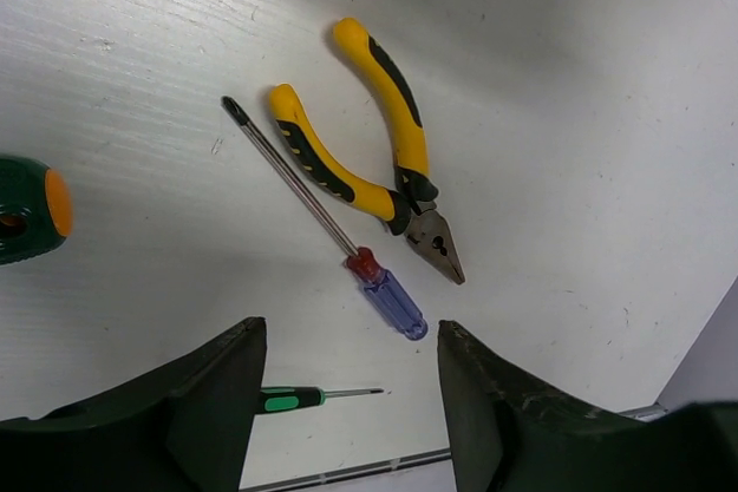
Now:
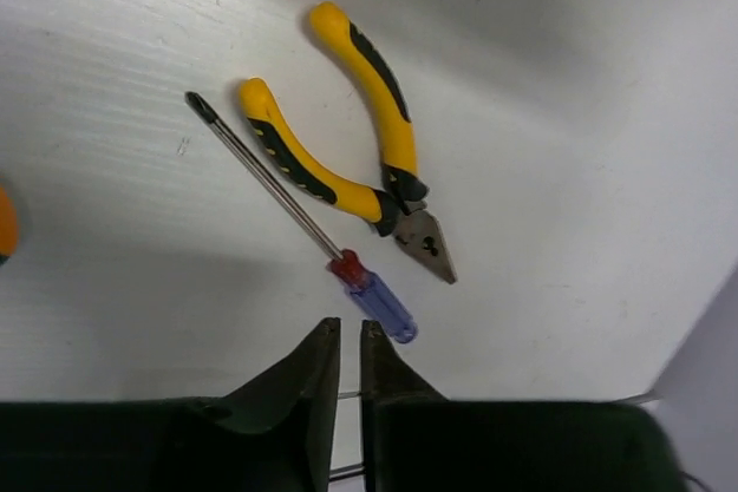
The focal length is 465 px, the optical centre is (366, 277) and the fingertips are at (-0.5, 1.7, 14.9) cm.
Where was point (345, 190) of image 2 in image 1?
[362, 189]
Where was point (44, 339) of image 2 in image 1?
[84, 323]
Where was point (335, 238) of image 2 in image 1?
[352, 236]
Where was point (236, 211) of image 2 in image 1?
[262, 207]
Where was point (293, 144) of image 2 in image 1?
[316, 144]
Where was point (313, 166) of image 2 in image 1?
[334, 165]
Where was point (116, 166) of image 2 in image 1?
[157, 163]
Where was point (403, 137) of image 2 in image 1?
[415, 141]
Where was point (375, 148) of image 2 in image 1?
[390, 151]
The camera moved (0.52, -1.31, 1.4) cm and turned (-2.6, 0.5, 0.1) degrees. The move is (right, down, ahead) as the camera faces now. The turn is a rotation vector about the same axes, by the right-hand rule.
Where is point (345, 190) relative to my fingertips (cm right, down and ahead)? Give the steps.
Match in image 1: (362, 189)
Lens distortion: small
With the camera's turn undone = (362, 189) rotated by (2.6, -0.5, -0.1) degrees = (358, 167)
Disparity in y = 167 - 190 = -23 px
Pixels from centre = 167 - 277 = -110 px
Depth = (focal length * move down - pixels from centre * move ahead) / disparity = (465 * (-1.31) - (-110) * 1.4) / (-23) = (-609.15 - (-154)) / (-23) = -455.15 / (-23) = 19.8 cm
Right of the camera = (x - centre x) * depth / focal length = (345 - 366) * 19.8 / 465 = -0.9 cm
Down from the camera = (y - centre y) * depth / focal length = (190 - 277) * 19.8 / 465 = -3.7 cm
Offset = (right, down, depth) - fingertips = (-0.9, -3.7, 19.8) - (-0.5, 1.7, 14.9) = (-0.4, -5.4, 4.9) cm
Between the fingers? no
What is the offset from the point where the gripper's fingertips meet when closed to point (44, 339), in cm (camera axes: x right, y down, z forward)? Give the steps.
Match in image 1: (84, 323)
Lens distortion: small
With the camera's turn undone = (84, 323) rotated by (2.6, -0.5, -0.1) degrees = (79, 302)
Disparity in y = 302 - 339 = -37 px
Pixels from centre = 302 - 277 = 25 px
Depth = (focal length * move down - pixels from centre * move ahead) / disparity = (465 * (-1.31) - 25 * 1.4) / (-37) = (-609.15 - 35) / (-37) = -644.15 / (-37) = 17.4 cm
Right of the camera ~ -12.2 cm
Down from the camera ~ 2.4 cm
Offset = (right, down, depth) - fingertips = (-12.2, 2.4, 17.4) - (-0.5, 1.7, 14.9) = (-11.7, 0.7, 2.5) cm
Between the fingers? no
